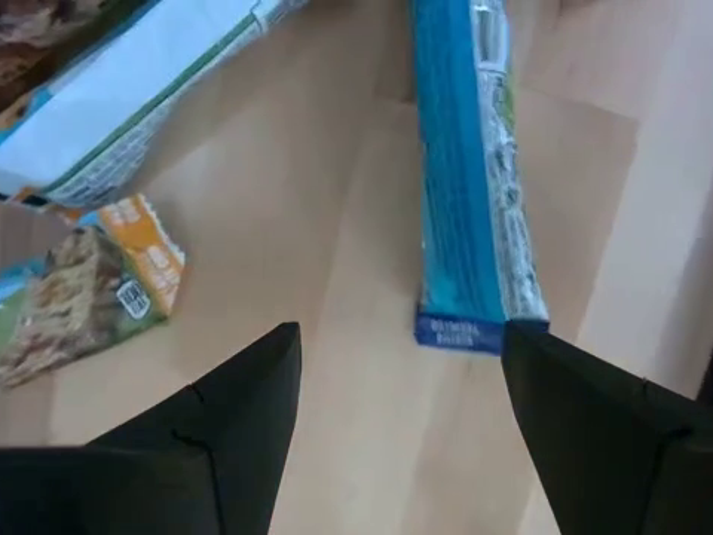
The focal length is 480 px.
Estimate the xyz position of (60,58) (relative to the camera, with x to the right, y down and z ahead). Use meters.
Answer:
(-0.072, -0.051, 0.118)

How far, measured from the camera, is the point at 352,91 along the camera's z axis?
0.469 ft

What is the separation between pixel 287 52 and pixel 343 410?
0.369 ft

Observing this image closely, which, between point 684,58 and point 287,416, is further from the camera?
point 684,58

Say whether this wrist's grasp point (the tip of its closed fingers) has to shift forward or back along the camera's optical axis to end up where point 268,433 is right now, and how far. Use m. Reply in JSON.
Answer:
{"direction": "back", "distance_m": 0.030}

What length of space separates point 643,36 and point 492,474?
15.3 centimetres

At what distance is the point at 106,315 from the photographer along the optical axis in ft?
0.430

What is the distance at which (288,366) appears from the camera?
9.0 centimetres

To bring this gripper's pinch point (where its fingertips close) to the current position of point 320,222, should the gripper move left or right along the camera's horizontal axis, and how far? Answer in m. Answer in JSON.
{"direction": "left", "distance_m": 0.024}

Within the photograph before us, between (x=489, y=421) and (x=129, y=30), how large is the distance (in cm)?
15.4

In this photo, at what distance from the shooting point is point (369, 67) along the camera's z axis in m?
0.142

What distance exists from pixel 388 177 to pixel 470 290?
0.042 meters

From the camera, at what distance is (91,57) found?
111 mm

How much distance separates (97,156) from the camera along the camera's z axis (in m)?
0.117

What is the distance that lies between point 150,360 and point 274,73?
0.310 feet

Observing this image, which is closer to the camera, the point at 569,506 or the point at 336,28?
the point at 569,506

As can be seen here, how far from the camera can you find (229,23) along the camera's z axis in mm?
109

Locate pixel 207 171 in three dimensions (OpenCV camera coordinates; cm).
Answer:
(-4.4, -2.8, 14.3)

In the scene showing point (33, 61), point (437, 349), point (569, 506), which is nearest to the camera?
point (569, 506)

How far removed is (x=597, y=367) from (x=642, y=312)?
10.1cm

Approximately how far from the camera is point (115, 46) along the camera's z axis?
0.349 feet

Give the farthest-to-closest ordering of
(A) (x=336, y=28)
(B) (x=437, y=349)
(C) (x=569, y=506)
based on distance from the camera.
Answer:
1. (B) (x=437, y=349)
2. (A) (x=336, y=28)
3. (C) (x=569, y=506)

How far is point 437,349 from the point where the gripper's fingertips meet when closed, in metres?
0.053

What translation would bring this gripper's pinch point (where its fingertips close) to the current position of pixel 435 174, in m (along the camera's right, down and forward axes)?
(0.008, -0.042, 0.019)

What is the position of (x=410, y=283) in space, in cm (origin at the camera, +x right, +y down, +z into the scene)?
(1.7, 0.5, 15.5)

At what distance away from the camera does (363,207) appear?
149mm

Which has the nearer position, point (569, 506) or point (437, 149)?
point (569, 506)
